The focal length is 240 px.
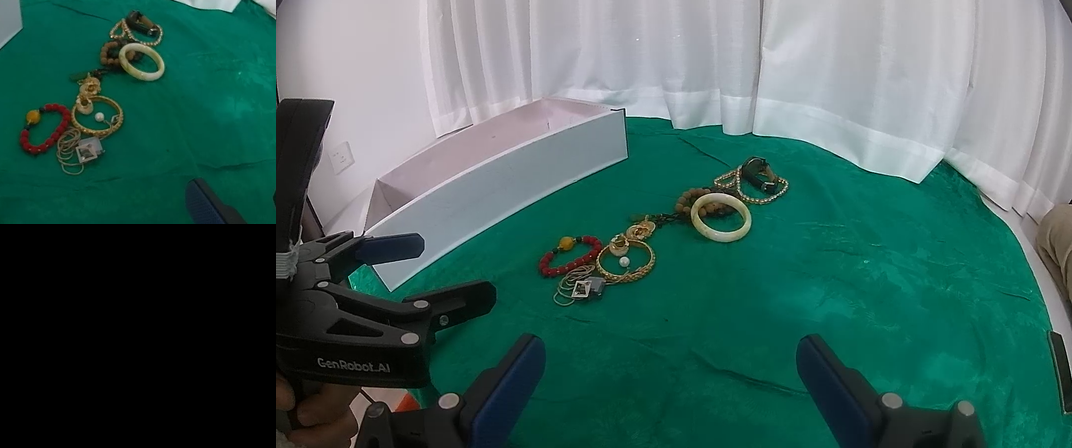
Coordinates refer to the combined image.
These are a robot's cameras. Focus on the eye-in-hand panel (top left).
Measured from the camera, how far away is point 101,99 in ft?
1.07

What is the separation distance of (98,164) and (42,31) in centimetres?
31.1

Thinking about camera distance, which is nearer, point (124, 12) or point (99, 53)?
point (99, 53)

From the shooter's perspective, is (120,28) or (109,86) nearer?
(109,86)

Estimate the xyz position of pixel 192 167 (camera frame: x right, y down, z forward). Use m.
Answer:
(0.067, 0.065, 0.278)

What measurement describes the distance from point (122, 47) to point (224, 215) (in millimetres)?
332

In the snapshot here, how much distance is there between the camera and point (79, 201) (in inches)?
8.84

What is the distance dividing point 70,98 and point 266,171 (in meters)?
0.29

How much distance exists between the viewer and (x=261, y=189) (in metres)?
0.28

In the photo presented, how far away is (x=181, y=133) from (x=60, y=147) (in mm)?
154

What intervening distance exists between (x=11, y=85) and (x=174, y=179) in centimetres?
25.7

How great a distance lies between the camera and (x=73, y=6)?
52.3 cm

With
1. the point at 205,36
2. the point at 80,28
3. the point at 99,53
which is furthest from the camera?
the point at 205,36

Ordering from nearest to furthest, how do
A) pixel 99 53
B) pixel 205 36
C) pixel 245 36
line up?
pixel 99 53, pixel 205 36, pixel 245 36

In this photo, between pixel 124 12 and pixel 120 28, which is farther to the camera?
pixel 124 12

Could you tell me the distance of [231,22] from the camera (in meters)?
0.62

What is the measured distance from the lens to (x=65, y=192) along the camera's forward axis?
228 mm

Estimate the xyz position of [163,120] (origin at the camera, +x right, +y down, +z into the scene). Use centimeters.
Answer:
(3.4, 1.1, 32.0)

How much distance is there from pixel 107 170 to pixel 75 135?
0.06 metres

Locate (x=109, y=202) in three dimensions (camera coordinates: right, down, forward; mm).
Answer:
(-25, 91, 231)

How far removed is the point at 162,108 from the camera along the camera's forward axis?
335mm

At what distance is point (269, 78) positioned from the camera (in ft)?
1.49

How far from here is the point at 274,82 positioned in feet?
1.48
